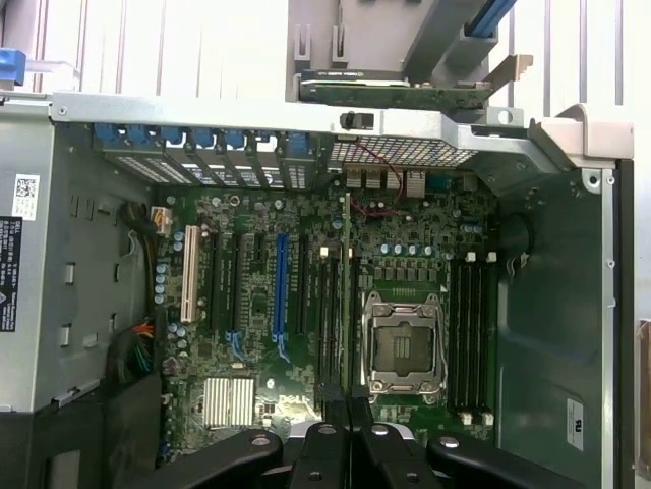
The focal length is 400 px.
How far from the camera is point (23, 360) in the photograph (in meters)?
0.220

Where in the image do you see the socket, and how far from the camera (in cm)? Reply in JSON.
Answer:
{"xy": [405, 346], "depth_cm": 37.4}

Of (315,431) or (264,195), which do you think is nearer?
(315,431)

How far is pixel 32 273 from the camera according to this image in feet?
0.731

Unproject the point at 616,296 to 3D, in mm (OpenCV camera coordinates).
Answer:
(173, 28, 235)

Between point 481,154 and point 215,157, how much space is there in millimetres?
199

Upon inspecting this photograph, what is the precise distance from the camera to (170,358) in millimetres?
365

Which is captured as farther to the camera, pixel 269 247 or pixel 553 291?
pixel 269 247

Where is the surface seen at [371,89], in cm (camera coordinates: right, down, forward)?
(3.8, -13.0, 32.5)

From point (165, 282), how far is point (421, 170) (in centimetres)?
25.4

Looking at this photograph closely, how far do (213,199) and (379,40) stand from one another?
0.756 feet

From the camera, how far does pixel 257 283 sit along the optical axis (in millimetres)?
374

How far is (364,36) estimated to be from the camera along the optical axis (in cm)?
40.0

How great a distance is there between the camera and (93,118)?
0.225 metres

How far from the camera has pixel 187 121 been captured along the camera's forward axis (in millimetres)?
227

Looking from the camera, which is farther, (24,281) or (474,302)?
(474,302)

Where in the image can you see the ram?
[346,297]

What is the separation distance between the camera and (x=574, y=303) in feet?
0.911

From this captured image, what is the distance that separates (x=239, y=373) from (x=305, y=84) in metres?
0.261
